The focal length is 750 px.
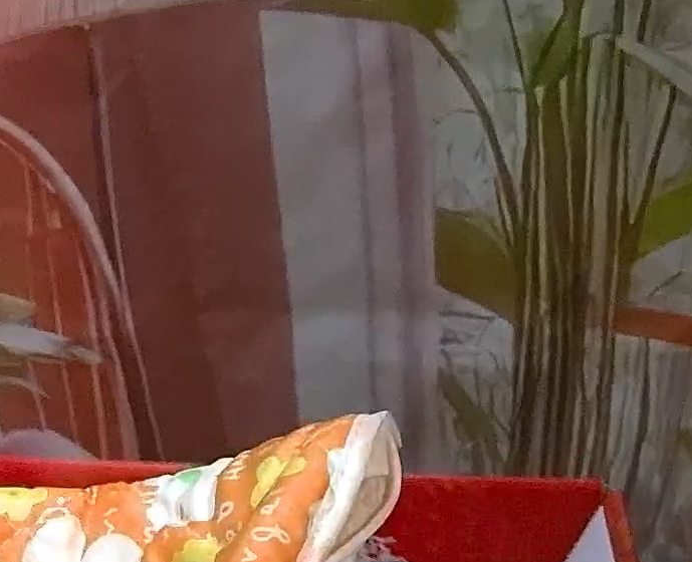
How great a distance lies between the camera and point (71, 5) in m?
0.451

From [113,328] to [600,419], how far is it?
1.111 feet

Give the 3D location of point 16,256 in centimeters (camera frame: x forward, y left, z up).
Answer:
(50.5, 23.5, 2.5)

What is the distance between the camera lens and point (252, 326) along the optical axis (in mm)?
497

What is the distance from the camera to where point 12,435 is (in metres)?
0.550

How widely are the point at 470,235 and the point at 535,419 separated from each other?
0.129 meters

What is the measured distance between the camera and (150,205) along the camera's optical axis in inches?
19.03

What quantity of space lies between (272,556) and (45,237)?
1.415ft

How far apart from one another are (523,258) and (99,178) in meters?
0.278

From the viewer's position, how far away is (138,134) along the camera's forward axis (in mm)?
471

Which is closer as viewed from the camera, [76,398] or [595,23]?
[595,23]

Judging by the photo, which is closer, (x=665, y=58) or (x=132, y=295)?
(x=665, y=58)

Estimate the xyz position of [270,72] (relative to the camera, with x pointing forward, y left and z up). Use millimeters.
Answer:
(450, 43, 130)

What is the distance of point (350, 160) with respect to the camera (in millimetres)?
459

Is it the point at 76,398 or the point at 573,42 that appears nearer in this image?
the point at 573,42

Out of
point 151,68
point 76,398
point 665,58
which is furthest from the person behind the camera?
point 76,398

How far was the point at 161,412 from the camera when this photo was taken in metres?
0.524

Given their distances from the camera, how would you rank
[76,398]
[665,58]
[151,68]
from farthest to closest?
[76,398] > [151,68] > [665,58]

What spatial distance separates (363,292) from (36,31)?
28.1 cm

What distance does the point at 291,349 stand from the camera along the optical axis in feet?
1.631

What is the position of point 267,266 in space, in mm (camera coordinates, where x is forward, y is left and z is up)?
(484, 50, 10)

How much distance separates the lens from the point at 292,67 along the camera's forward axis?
44.7cm

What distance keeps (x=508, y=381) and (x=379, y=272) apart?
11.0 centimetres
